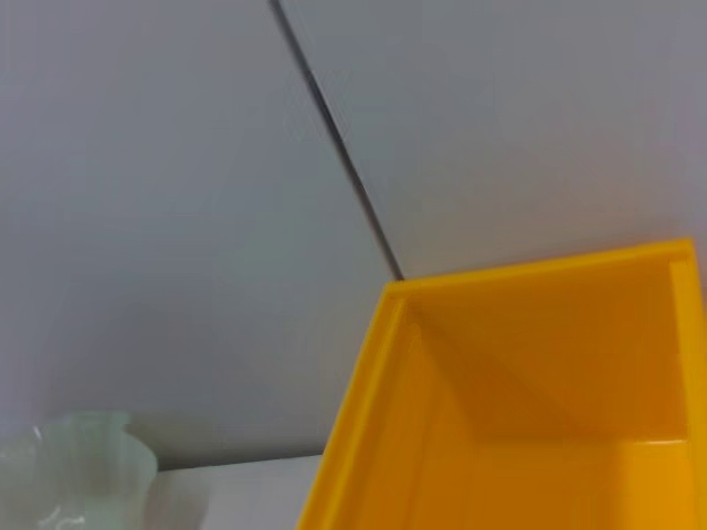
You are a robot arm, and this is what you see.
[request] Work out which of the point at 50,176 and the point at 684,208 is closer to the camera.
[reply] the point at 684,208
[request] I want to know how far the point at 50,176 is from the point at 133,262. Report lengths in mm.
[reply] 60 mm
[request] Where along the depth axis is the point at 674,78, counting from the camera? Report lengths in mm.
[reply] 243 mm
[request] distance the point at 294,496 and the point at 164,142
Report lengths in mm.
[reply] 225 mm
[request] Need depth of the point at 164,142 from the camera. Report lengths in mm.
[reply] 315 mm
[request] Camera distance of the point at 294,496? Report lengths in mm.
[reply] 409 mm
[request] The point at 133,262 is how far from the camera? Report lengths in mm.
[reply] 370 mm
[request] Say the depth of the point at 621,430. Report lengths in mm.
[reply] 330 mm
